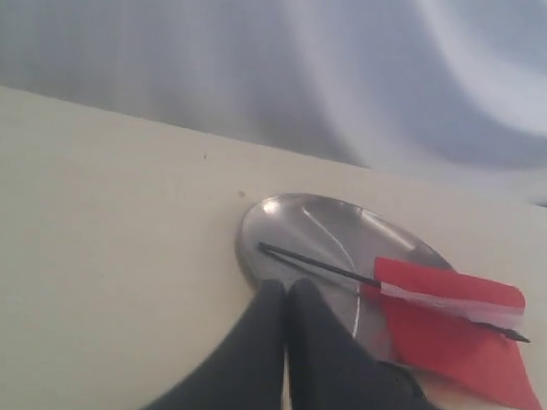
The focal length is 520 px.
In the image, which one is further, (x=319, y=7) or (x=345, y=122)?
(x=345, y=122)

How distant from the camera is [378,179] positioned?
860 millimetres

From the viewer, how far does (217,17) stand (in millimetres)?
1045

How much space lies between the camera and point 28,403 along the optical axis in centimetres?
30.8

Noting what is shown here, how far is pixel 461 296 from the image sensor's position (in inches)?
20.55

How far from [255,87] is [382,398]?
1133 mm

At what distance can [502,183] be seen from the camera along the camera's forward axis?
1.630 meters

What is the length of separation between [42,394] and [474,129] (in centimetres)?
135.0

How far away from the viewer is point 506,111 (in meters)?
1.415

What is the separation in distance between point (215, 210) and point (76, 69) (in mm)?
636

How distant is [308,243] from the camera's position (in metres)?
0.566

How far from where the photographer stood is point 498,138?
58.33 inches

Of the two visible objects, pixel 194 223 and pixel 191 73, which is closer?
pixel 194 223

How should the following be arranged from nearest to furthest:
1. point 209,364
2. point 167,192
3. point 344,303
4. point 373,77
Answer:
point 209,364, point 344,303, point 167,192, point 373,77

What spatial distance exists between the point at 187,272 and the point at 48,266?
0.110m

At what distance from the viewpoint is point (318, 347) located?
8.5 cm

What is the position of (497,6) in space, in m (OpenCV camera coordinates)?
(0.511, -0.454, 1.165)

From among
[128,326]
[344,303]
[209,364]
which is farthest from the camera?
[344,303]

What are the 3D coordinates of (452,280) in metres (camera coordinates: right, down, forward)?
(0.187, 0.078, 0.538)

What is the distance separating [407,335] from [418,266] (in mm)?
93

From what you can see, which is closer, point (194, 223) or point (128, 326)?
point (128, 326)

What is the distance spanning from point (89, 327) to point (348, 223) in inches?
13.79

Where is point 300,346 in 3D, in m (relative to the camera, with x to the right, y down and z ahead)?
(0.005, 0.024, 0.089)
